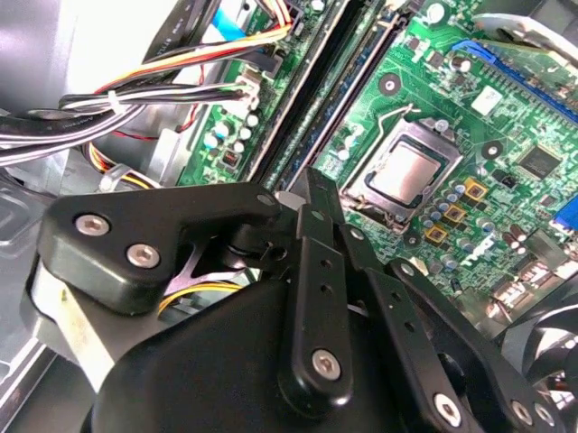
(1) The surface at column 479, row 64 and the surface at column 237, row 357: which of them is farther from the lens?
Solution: The surface at column 479, row 64.
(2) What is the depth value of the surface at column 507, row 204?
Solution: Roughly 22.8 cm from the viewpoint.
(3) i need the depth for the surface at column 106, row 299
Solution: I'd say 7.0 cm.
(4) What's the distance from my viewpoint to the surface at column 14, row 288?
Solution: It's roughly 13.6 cm from the lens.
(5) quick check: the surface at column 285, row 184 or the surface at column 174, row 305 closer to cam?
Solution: The surface at column 285, row 184 is in front.
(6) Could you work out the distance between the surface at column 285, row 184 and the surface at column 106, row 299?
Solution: Approximately 15.7 cm.
